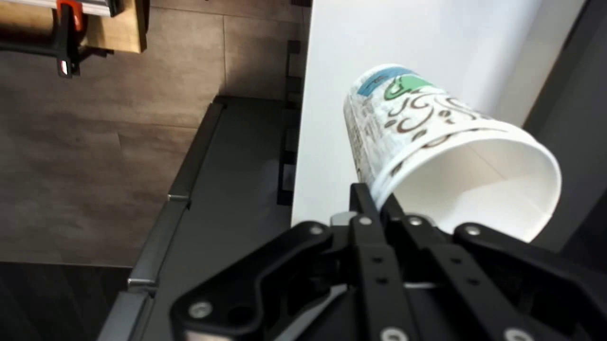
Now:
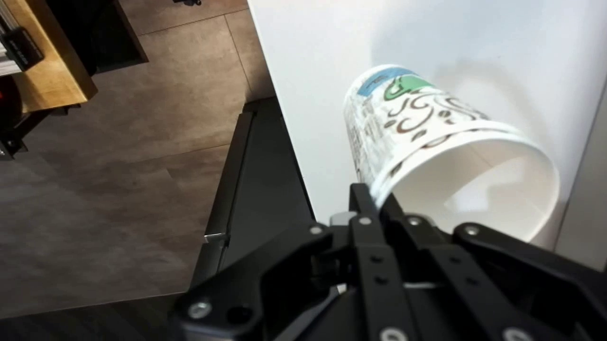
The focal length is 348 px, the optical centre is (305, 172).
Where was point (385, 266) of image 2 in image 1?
on the gripper
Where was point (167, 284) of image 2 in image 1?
[72, 252]
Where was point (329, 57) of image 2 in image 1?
[341, 77]
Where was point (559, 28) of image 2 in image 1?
[465, 100]
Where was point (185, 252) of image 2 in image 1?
[105, 223]
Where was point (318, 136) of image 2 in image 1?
[316, 124]
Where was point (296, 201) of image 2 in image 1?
[256, 184]
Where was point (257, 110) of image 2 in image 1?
[227, 104]
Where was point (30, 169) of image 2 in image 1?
out of view
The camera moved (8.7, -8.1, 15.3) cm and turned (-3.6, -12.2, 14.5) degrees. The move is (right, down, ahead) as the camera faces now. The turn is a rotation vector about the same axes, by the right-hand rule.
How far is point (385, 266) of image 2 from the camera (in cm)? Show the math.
In image 1: it moves with the camera, so can't triangulate
Depth ≈ 9.5 cm
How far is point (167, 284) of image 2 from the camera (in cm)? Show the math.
In image 1: (72, 252)
Lens distortion: small
Without the rotation = (72, 252) rotated by (3.6, 12.2, -14.5) degrees = (190, 263)
Shift in x = 190 - 167 = 23 px
Pixels from centre = 190 - 305 = -115 px
Depth = (focal length * move right - pixels from centre * move ahead) / shift = (348 * 8.7 - (-115) * 15.3) / 23 = (3027.6 - (-1759.5)) / 23 = 4787.1 / 23 = 208.1 cm
